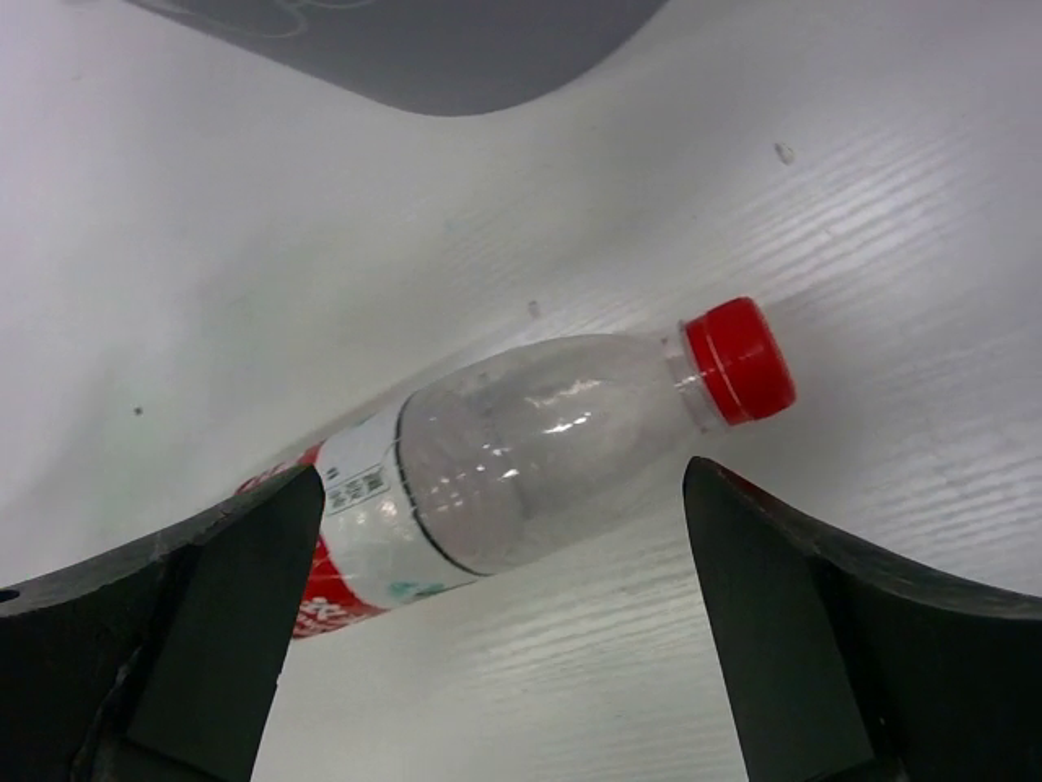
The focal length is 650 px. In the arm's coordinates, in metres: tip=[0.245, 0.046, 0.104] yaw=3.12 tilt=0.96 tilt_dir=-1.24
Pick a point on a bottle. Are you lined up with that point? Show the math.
Bottle: pixel (529, 452)
Where the gripper would land if lowered straight down: (562, 463)
Offset right in the picture: about -0.008 m
Offset up in the picture: about 0.004 m
Picture right, in the arm's axes = (cos(yaw), sin(yaw)) = (cos(3.12), sin(3.12)) = (-1.000, 0.022)
Picture up, in the arm's axes = (-sin(yaw), cos(yaw)) = (-0.022, -1.000)
Move = offset right * picture right + offset up * picture up = -0.008 * (-1.000, 0.022) + 0.004 * (-0.022, -1.000) = (0.008, -0.004) m
Target = tip + move = (0.245, 0.046) + (0.008, -0.004) = (0.253, 0.042) m
Length of the move = sqrt(0.008^2 + (-0.004)^2) = 0.009 m
Lined up (within 0.02 m)? 0.009 < 0.02, so yes
